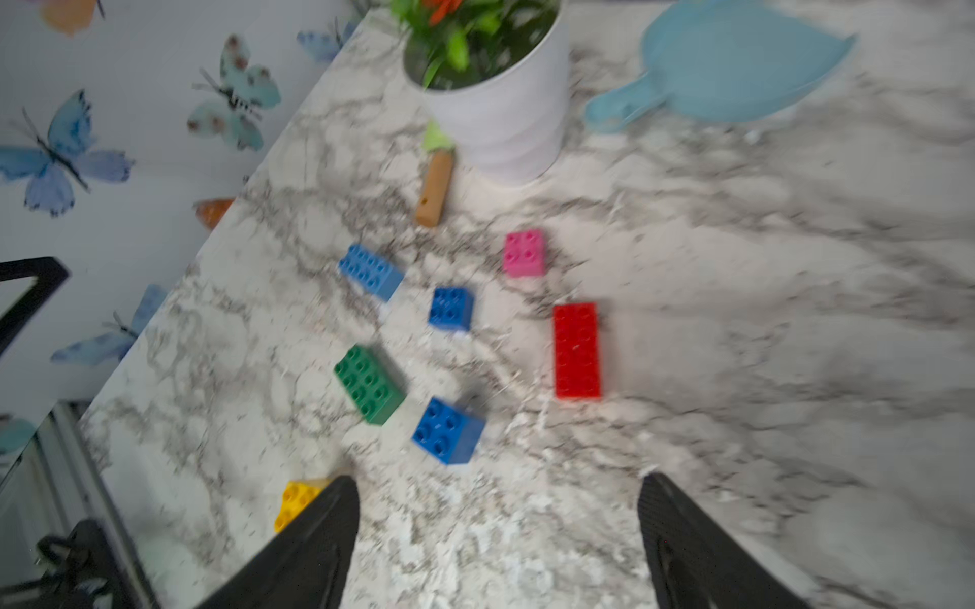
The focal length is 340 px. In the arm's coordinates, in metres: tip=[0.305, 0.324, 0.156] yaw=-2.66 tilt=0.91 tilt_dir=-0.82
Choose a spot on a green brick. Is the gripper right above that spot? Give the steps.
Green brick: at (377, 396)
Spot straight below the gripper: (566, 474)
Offset right in the image ≈ -0.145 m
Offset up in the image ≈ 0.051 m
Image right, in the arm's axes = (cos(yaw), sin(yaw)) = (cos(-2.66), sin(-2.66)) = (-0.886, -0.463)
Image up, in the arm's axes = (-sin(yaw), cos(yaw)) = (0.463, -0.886)
Move = offset right · image right + offset up · image up = -0.145 · (-0.886, -0.463) + 0.051 · (0.463, -0.886) = (0.152, 0.022) m
New position = tip + move = (0.305, 0.324) + (0.152, 0.022) = (0.457, 0.346) m
Distance to move = √(0.152² + 0.022²) = 0.154 m
Lined up (within 0.02 m)? 0.154 ≥ 0.02, so no
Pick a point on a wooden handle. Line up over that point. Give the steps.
Wooden handle: at (442, 163)
Spot straight below the gripper: (566, 474)
Offset right in the image ≈ -0.103 m
Offset up in the image ≈ 0.269 m
Image right, in the arm's axes = (cos(yaw), sin(yaw)) = (cos(-2.66), sin(-2.66)) = (-0.886, -0.463)
Image up, in the arm's axes = (-sin(yaw), cos(yaw)) = (0.463, -0.886)
Move = offset right · image right + offset up · image up = -0.103 · (-0.886, -0.463) + 0.269 · (0.463, -0.886) = (0.216, -0.191) m
New position = tip + move = (0.305, 0.324) + (0.216, -0.191) = (0.521, 0.133) m
Distance to move = √(0.216² + (-0.191)²) = 0.288 m
Lined up before the move (within 0.02 m)? 0.288 ≥ 0.02, so no
